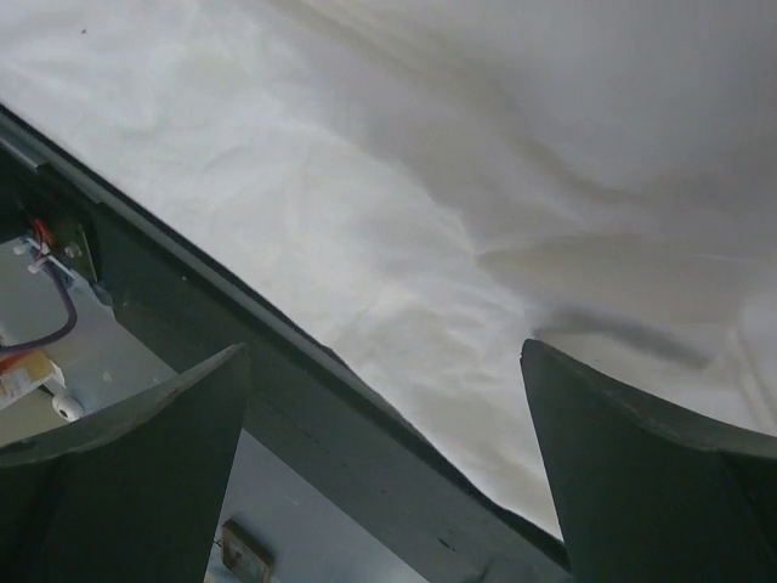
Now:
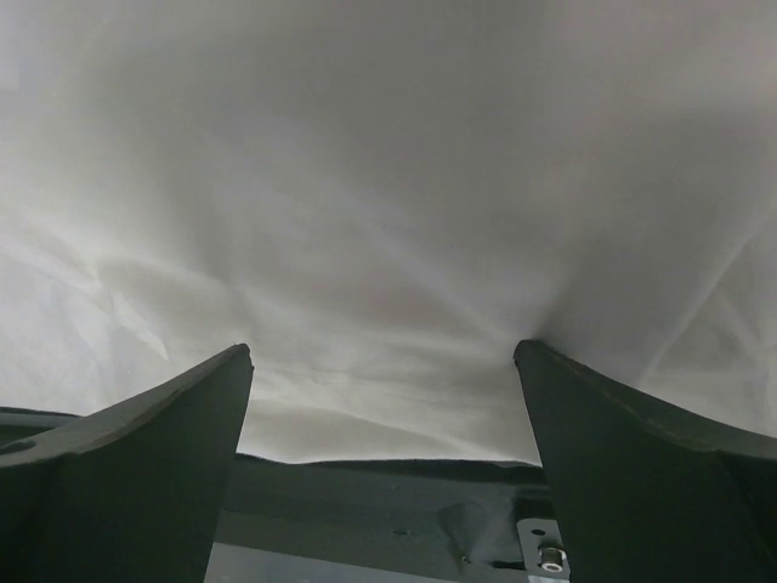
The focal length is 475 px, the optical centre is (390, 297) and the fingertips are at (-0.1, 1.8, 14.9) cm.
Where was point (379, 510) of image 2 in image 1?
[449, 523]
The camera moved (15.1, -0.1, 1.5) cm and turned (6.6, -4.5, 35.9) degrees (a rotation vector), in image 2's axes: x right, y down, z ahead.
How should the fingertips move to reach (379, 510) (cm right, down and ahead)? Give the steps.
In image 1: (449, 523)
Lens distortion: small
Without the rotation = (449, 523) rotated by (-6.6, 4.5, -35.9) degrees = (639, 499)
Shift in x = 639 - 379 = 260 px
Pixels from centre = 639 - 390 = 249 px
Depth = (focal length × move right - pixels from centre × move ahead) / shift = (475 × 15.1 - 249 × 1.5) / 260 = (7172.5 - 373.5) / 260 = 6799 / 260 = 26.1 cm
Right of the camera = (x - centre x) × depth / focal length = (379 - 390) × 26.1 / 475 = -0.6 cm
Down from the camera = (y - centre y) × depth / focal length = (510 - 297) × 26.1 / 475 = 11.7 cm
Offset = (right, down, depth) - fingertips = (-0.6, 11.7, 26.1) - (-0.1, 1.8, 14.9) = (-0.5, 9.9, 11.2) cm
Is that point where the fingertips would close? no
